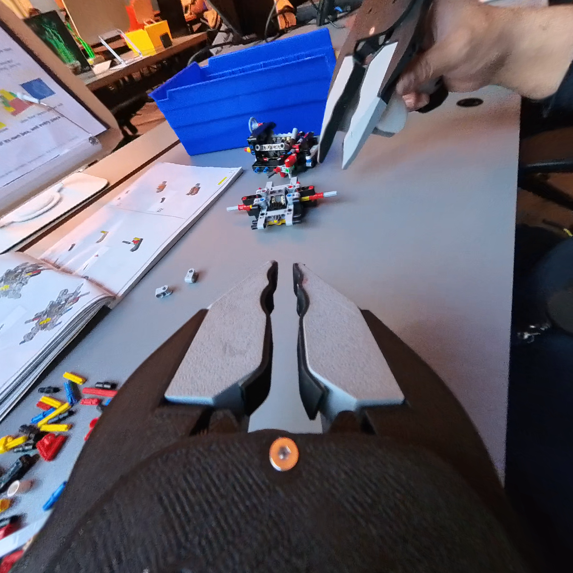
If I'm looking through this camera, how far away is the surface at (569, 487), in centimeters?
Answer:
I'd estimate 11.6 cm.
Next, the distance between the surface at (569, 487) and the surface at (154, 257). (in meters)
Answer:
They're about 0.358 m apart.
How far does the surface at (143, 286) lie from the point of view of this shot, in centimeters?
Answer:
Approximately 26.5 cm.
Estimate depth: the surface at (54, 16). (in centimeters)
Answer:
It's 123.5 cm away.
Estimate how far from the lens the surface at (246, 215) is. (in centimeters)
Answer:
About 30.8 cm.
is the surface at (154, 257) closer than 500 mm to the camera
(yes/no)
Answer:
yes
